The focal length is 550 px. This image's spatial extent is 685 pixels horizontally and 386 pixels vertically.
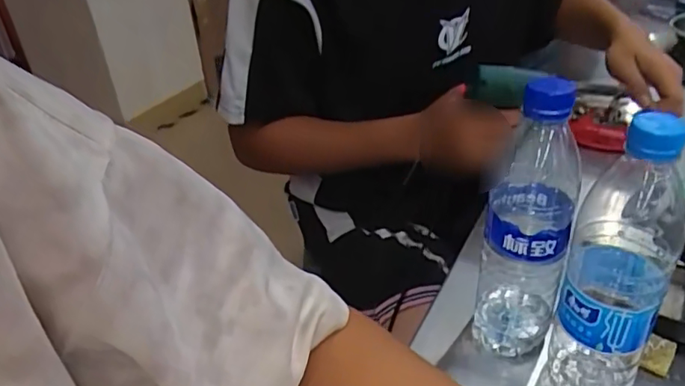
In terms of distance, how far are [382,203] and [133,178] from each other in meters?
0.616

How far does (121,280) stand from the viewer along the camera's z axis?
216 mm

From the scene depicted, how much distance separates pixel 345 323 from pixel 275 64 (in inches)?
20.66

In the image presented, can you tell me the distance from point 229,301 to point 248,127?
0.510 m

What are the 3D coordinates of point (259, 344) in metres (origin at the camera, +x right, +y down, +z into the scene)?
(-0.046, 0.084, 0.305)

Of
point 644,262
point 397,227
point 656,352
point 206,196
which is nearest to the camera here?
point 206,196

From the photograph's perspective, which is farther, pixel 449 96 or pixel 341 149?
pixel 341 149

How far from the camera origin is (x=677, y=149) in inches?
12.11

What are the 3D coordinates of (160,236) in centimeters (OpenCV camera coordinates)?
(-8.6, 2.1, 25.9)

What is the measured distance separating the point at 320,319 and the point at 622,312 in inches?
7.77

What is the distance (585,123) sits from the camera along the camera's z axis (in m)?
0.739

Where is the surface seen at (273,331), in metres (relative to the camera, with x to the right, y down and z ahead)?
(-0.039, 0.078, 0.310)

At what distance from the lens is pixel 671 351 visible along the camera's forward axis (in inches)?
17.71

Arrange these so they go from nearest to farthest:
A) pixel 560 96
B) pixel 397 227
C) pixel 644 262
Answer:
pixel 560 96 → pixel 644 262 → pixel 397 227

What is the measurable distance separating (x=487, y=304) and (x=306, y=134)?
0.401 metres

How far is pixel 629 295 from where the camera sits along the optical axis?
0.373 m

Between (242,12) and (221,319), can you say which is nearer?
(221,319)

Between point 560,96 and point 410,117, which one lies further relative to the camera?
point 410,117

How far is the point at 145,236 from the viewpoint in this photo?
0.820 ft

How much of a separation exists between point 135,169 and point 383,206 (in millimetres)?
620

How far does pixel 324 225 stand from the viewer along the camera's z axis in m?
0.881

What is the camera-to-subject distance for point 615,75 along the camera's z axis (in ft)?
2.460

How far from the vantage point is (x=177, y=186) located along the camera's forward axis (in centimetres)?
27.0
